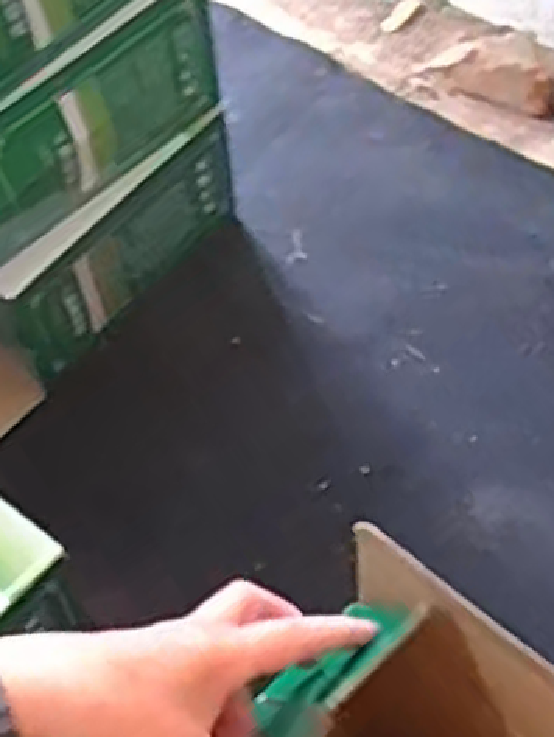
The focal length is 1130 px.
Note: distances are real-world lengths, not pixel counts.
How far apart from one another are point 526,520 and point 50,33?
0.528 metres

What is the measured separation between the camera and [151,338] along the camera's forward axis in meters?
1.018

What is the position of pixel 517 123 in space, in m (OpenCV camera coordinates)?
(0.256, -0.261, 1.212)

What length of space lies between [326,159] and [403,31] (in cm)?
25.2

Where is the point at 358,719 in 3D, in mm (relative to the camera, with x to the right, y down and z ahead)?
(52, 223, 717)

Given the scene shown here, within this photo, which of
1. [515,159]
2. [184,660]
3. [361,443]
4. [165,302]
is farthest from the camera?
[515,159]

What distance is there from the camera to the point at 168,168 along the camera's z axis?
1.014 meters

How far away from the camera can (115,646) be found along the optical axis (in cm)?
41.7

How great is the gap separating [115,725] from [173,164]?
0.693 metres

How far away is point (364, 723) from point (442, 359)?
38.3 centimetres

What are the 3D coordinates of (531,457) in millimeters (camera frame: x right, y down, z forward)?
(210, 74, 937)

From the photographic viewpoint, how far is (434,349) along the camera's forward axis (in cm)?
101.4

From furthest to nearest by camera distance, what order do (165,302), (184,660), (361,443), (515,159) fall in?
(515,159), (165,302), (361,443), (184,660)

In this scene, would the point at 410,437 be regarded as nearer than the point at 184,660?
No

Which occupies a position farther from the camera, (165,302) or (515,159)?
(515,159)

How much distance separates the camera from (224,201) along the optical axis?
1120 mm

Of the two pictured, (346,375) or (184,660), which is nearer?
(184,660)

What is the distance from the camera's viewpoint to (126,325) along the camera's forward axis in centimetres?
102.4

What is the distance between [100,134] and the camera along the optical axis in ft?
2.998

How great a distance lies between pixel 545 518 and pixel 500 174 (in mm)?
398

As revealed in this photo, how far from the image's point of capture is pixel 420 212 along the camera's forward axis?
3.663ft

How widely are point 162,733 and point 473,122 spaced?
0.931 meters

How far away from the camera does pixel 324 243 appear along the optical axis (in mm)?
1120
